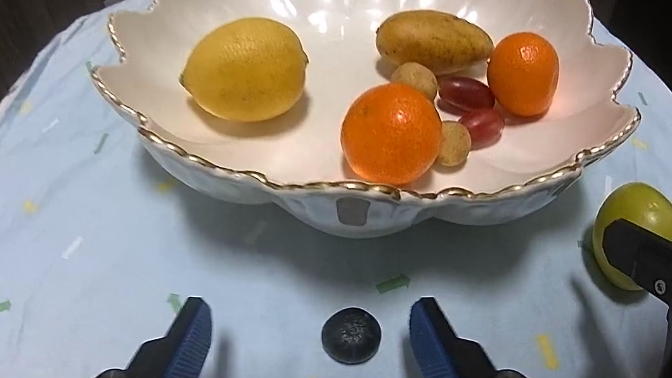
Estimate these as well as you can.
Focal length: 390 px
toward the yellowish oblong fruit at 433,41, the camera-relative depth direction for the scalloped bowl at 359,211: farther
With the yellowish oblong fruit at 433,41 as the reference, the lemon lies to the left in the picture.
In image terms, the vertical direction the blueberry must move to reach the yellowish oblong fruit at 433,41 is up.
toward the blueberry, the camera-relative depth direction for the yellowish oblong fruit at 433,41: closer
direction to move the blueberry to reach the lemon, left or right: left
